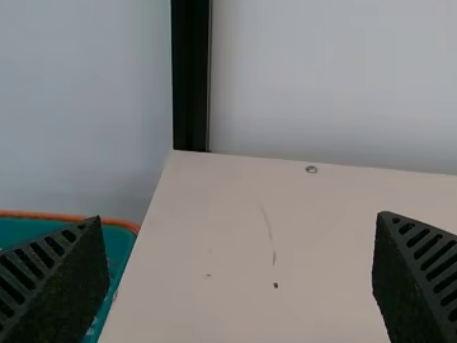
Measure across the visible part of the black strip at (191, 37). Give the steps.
Physical span: about 3.8 cm
Opposite edges: (172, 37), (210, 37)
Span in the image = 210 - 172 = 38 px
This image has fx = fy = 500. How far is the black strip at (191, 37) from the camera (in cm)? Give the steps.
Distance = focal length * physical span / span in the image = 500 * 3.8 / 38 = 50.0 cm
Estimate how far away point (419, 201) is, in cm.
55.0
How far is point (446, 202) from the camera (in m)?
0.55
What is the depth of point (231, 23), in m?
0.54
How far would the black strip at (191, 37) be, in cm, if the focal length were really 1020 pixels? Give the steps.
Distance = focal length * physical span / span in the image = 1020 * 3.8 / 38 = 102.0 cm
